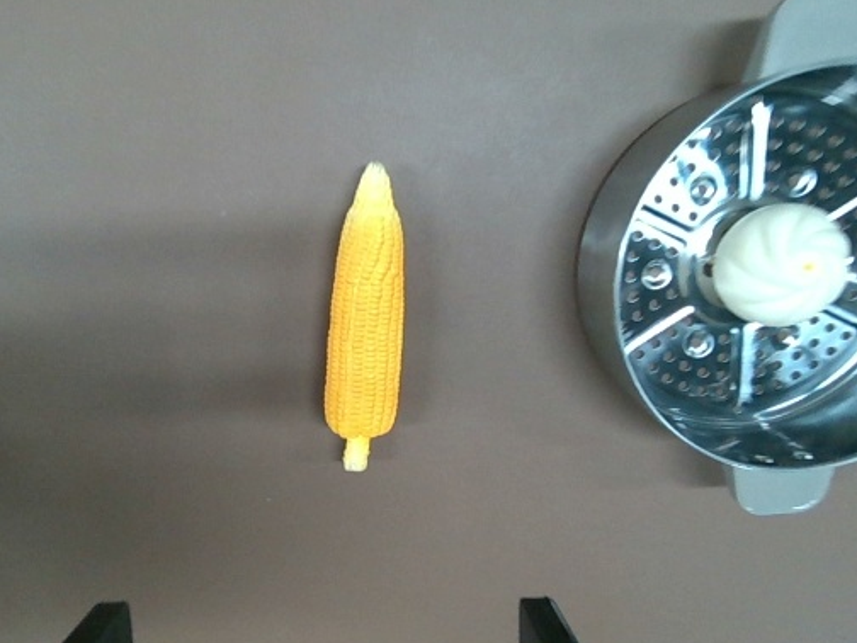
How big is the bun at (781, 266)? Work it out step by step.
True span ≈ 7.8 cm
Opposite edges: (741, 216), (819, 313)
Apparent span = √((819 − 741)² + (313 − 216)²) = 124 px
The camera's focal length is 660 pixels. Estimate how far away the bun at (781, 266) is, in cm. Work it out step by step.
Distance = focal length × true span ÷ apparent span = 660 × 7.8 ÷ 124 = 41.5 cm
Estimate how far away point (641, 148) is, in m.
0.40
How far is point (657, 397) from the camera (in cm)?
47.0
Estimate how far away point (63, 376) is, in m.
0.47
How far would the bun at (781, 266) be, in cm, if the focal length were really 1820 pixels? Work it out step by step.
Distance = focal length × true span ÷ apparent span = 1820 × 7.8 ÷ 124 = 114.5 cm
